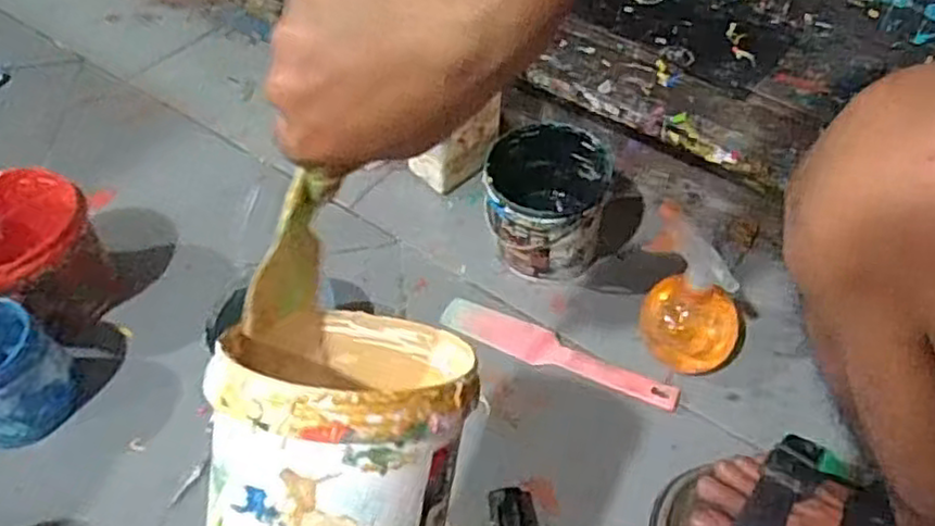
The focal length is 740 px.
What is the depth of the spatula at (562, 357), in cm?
72.1
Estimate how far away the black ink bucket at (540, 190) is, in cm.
77.9
